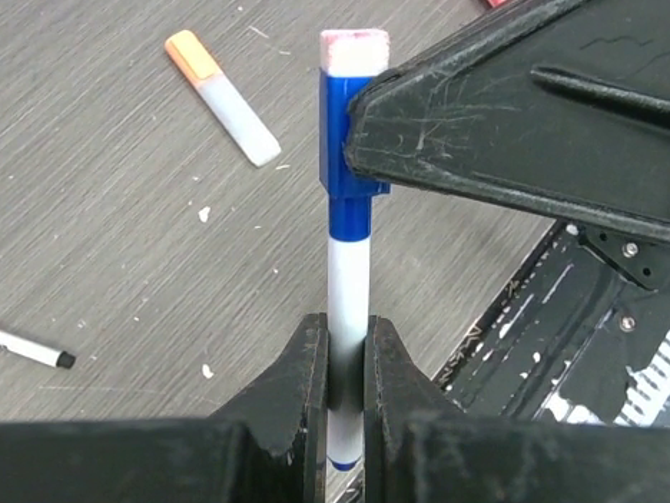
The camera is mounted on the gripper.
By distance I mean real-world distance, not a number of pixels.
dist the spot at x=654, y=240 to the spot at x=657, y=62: 1.4 in.
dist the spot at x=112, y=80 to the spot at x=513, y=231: 12.3 in.
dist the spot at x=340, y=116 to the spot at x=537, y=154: 1.6 in.
